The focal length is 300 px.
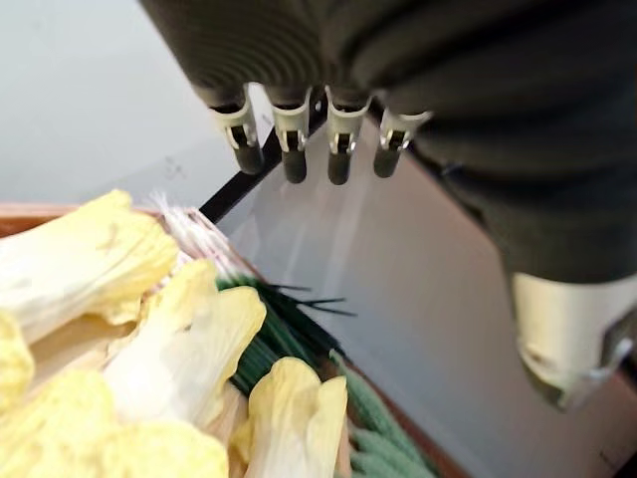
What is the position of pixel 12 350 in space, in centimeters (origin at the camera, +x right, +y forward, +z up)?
(-10.3, 9.7, -3.3)

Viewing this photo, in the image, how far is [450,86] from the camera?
5.8 centimetres

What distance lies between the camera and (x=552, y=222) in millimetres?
87

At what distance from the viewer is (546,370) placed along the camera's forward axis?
0.15 metres

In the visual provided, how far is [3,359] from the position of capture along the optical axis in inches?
3.72

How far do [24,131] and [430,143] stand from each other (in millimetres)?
614

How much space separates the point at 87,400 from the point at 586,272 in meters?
0.17

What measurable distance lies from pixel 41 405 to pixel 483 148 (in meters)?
0.15

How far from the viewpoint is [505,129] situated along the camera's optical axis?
0.07 metres

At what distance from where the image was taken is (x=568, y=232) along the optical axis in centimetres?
8.8

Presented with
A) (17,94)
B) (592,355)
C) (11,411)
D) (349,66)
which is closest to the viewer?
(349,66)

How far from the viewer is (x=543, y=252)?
100 mm

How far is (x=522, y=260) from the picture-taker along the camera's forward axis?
10.9 centimetres

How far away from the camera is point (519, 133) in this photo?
69mm

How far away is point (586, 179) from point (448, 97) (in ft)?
0.14

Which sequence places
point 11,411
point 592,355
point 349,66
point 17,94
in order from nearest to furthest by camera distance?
point 349,66 < point 11,411 < point 592,355 < point 17,94

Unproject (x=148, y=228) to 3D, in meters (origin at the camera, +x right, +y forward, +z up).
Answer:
(-0.104, 0.176, 0.011)

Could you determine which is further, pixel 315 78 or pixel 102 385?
pixel 102 385

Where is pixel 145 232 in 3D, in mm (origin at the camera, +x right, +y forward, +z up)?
(-104, 173, 9)

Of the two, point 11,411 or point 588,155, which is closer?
point 588,155

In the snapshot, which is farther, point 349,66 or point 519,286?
point 519,286

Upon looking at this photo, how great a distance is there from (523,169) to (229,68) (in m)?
0.08

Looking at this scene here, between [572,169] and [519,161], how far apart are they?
12mm
